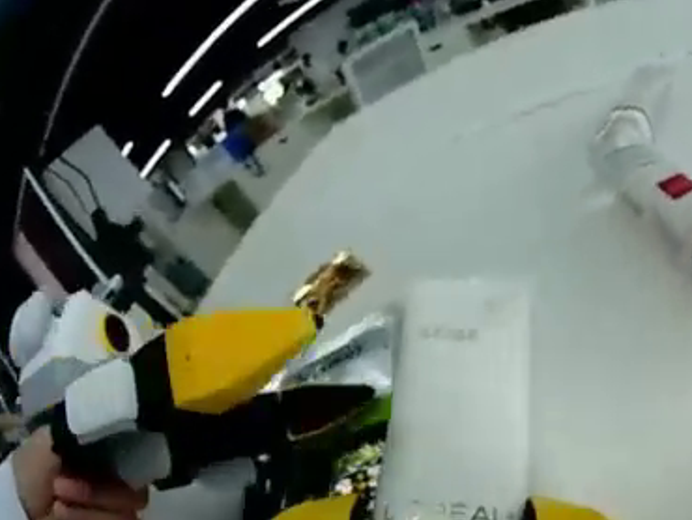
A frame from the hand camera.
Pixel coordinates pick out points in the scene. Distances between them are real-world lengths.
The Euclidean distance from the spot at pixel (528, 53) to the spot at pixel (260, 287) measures 54.4 cm.
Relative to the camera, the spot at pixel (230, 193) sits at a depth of 339.2 cm.
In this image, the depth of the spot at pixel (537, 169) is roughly 25.1 cm.
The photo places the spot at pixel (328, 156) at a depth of 77.5 cm.
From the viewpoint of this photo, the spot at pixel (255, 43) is 465.4 cm away.
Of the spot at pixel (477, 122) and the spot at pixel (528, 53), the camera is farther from the spot at pixel (528, 53).
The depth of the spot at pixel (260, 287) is 44.8 cm.
